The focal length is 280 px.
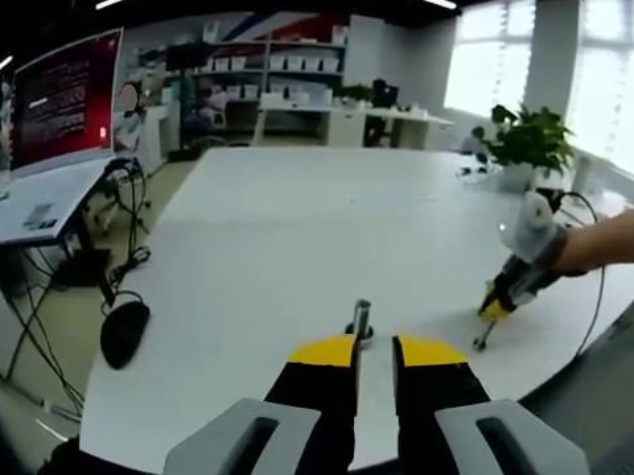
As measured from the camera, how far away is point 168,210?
2.109 ft

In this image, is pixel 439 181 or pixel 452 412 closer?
pixel 452 412

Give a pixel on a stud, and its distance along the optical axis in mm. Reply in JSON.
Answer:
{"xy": [361, 319], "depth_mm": 322}

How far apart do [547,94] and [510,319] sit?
3067mm

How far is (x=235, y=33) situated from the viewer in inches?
170.77

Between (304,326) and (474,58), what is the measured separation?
451.0 centimetres

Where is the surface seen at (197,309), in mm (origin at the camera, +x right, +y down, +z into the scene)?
(-183, 109, 385)

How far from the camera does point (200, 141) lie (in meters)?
3.93

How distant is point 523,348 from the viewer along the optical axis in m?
0.30

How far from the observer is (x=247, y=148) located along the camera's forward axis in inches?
45.96

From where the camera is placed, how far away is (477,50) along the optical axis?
296.8 cm

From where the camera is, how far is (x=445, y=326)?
1.183 ft

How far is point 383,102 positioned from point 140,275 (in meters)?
3.95

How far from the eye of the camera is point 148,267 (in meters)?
0.46

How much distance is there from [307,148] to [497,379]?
1.13 meters

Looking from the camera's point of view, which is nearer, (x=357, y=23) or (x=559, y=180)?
(x=559, y=180)

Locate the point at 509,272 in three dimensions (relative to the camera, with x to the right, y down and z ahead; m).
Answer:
(0.278, 0.058, 0.339)

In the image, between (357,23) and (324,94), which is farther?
(357,23)
